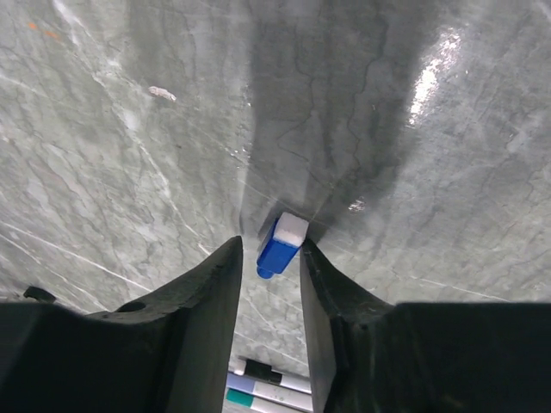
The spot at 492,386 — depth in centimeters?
2.9 centimeters
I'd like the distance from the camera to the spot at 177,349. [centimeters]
6.1 centimeters
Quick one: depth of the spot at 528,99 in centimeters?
8.4 centimeters
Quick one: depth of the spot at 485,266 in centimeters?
13.3 centimeters
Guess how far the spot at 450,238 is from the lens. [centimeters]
12.6 centimeters
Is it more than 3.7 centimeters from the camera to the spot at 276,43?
Yes
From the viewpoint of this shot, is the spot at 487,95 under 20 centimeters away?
Yes
